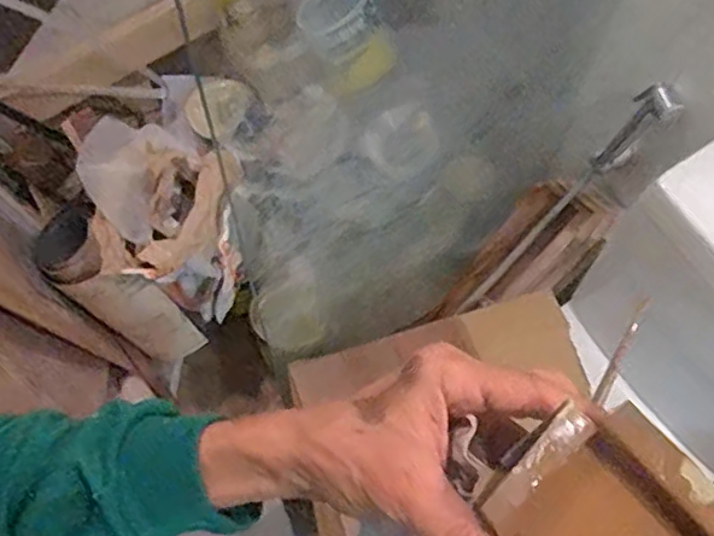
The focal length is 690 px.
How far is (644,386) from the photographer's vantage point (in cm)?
117.2

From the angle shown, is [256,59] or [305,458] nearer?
[305,458]

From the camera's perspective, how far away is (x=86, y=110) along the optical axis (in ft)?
5.53

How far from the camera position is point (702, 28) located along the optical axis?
0.90 m

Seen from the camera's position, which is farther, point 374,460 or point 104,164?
point 104,164

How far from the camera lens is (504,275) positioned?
1277 millimetres

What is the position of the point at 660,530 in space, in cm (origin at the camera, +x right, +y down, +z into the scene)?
(11.6, 10.0, 26.1)

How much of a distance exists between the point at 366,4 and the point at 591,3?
53.8cm

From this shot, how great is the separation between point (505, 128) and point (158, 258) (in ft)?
2.24

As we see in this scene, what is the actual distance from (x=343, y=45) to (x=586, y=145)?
614mm

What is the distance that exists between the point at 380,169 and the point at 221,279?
564 mm

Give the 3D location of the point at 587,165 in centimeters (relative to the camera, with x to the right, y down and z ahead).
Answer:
(39.5, -17.4, 117.3)

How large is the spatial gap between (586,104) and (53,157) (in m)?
1.17

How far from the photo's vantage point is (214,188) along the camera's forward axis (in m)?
1.22

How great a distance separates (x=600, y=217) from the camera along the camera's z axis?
115.8 cm

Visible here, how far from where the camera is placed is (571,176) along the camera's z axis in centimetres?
121.6

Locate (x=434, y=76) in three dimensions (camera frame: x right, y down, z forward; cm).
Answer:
(16.3, -40.1, 144.8)

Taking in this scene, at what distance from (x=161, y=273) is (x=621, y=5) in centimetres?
84.3

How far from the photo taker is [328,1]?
1.49 m

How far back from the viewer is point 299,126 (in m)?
1.62

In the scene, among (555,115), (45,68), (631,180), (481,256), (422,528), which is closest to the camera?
(422,528)

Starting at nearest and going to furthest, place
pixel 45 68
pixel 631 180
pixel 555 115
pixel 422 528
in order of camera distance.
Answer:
1. pixel 422 528
2. pixel 631 180
3. pixel 555 115
4. pixel 45 68

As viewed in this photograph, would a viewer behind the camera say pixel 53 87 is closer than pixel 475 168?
No
